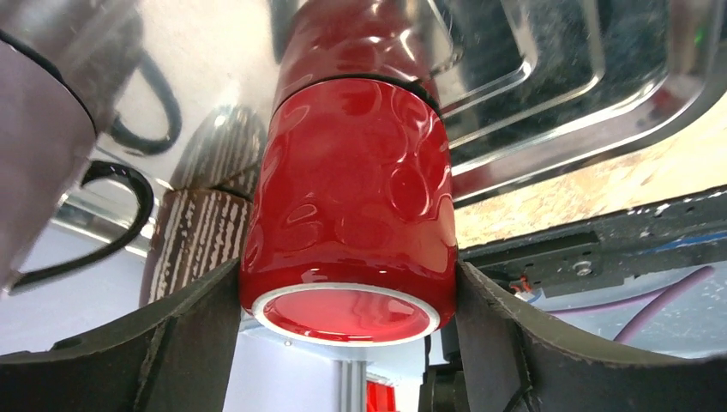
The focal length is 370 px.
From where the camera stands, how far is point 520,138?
0.18 meters

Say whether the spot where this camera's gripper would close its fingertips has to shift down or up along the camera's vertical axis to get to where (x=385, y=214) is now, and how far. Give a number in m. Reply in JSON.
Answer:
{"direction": "up", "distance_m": 0.023}

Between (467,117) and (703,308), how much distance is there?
1.342ft

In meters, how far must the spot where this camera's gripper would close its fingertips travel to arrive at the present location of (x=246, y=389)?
0.37

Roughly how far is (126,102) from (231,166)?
56 millimetres

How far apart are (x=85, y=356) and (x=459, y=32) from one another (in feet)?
0.47

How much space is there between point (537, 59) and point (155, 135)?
17.6 centimetres

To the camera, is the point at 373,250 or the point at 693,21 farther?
the point at 693,21

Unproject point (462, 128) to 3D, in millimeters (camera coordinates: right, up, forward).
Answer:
(44, 38, 175)

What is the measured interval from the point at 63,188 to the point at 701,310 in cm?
55.6

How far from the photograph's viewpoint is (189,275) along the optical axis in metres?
0.19

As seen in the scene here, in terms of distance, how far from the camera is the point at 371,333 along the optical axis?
14.2 centimetres

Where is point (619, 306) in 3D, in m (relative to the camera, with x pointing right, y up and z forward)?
(0.257, -0.100, 0.375)

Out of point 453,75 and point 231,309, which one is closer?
point 231,309

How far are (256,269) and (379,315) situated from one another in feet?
0.15

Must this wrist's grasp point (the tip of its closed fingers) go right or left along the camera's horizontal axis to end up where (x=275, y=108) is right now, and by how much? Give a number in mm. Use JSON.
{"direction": "left", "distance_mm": 30}

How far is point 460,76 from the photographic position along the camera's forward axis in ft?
0.50

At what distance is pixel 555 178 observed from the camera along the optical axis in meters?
0.21

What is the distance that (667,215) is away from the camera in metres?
0.24

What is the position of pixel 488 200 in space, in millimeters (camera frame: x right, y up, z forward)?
(74, 5, 229)

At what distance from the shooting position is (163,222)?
0.674 ft

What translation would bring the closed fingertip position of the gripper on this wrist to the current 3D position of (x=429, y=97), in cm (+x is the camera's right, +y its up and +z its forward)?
(3.3, 7.2, 0.8)

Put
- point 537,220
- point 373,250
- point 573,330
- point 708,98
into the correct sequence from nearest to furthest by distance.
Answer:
1. point 573,330
2. point 373,250
3. point 708,98
4. point 537,220

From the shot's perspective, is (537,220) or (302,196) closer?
(302,196)

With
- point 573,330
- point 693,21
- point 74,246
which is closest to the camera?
point 573,330

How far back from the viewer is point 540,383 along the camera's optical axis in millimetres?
72

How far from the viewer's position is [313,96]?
0.431ft
